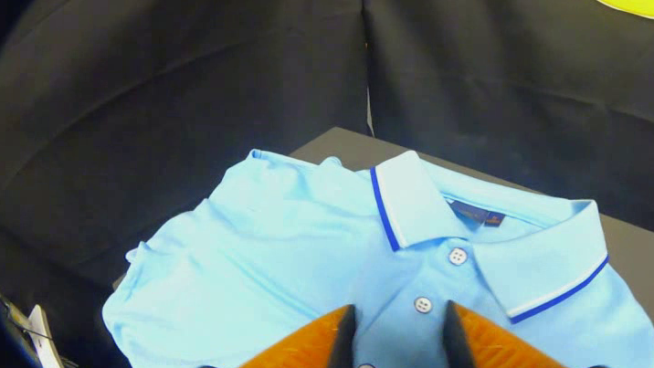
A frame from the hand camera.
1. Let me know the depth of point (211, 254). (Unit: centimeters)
Approximately 19.8 cm.
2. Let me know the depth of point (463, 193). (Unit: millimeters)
About 197 mm from the camera.
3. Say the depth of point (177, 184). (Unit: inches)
26.2 in or so.
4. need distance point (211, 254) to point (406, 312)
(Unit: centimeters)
Estimated: 14.0 cm.
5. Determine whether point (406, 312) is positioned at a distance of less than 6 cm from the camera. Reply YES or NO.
NO
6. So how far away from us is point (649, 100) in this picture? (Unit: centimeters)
It's 32.0 cm away.
